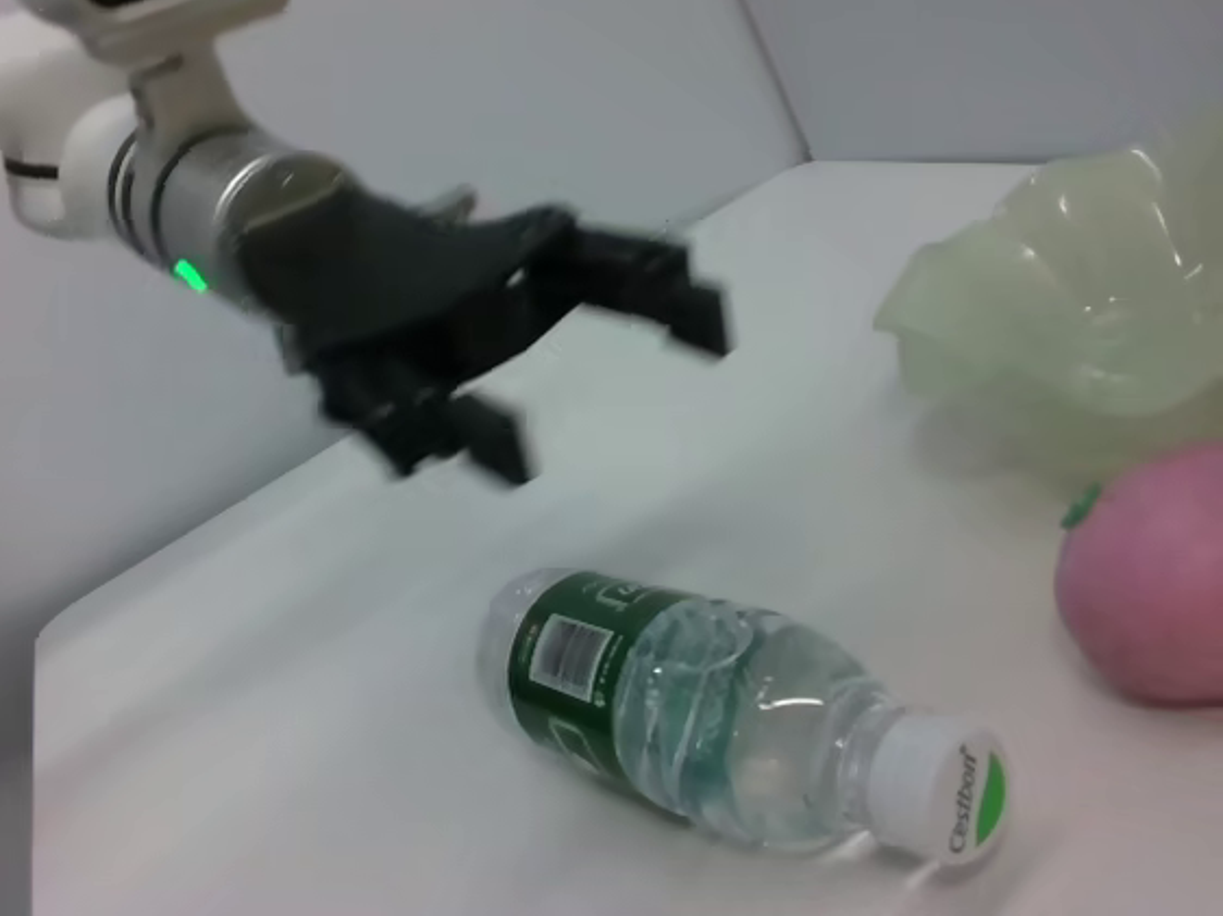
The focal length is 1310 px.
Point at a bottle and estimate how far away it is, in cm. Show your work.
Position in the image: (743, 721)
Edges: (695, 827), (791, 619)
Size in the image = √((791 − 695)² + (827 − 619)²) = 229 px
Real size ≈ 6.1 cm
Distance = focal length × real size ÷ size in the image = 1310 × 6.1 ÷ 229 = 34.9 cm
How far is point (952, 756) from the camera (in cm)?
29.6
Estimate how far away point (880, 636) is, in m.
0.417
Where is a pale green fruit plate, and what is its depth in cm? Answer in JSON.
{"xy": [1093, 294], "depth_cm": 52.3}
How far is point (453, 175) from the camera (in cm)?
87.3
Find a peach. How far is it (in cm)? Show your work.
Position in the image: (1145, 579)
Edges: (1139, 466), (1139, 701)
Size in the image = 701 − 466 = 235 px
Real size ≈ 5.9 cm
Distance = focal length × real size ÷ size in the image = 1310 × 5.9 ÷ 235 = 32.9 cm
